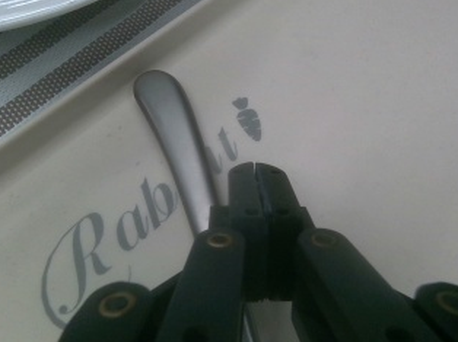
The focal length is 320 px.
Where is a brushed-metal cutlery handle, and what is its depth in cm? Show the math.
Location: (162, 99)
Opposite edges: (166, 155), (201, 140)
Span in the image = √((201 − 166)² + (155 − 140)²) = 38 px
Actual span ≈ 1.4 cm
Distance = focal length × actual span / span in the image = 320 × 1.4 / 38 = 11.8 cm
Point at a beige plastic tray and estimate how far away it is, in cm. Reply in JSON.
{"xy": [382, 82], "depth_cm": 13.2}
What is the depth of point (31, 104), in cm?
12.8
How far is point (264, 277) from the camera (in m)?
0.071
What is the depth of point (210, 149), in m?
0.120
